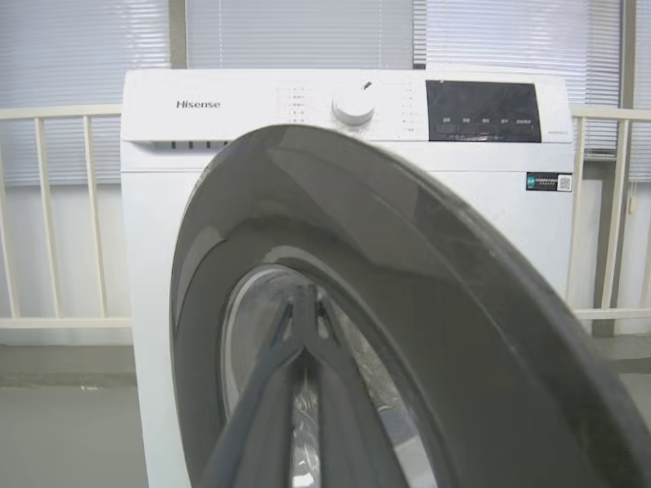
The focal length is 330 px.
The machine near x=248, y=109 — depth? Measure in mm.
431 millimetres
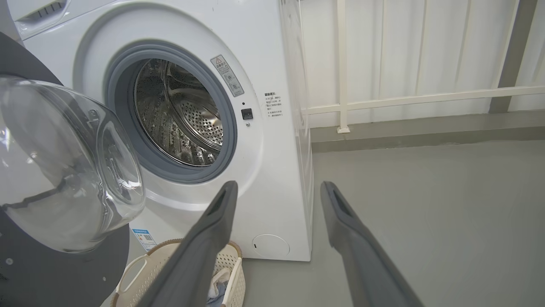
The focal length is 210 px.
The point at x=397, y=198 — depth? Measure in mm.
754 millimetres
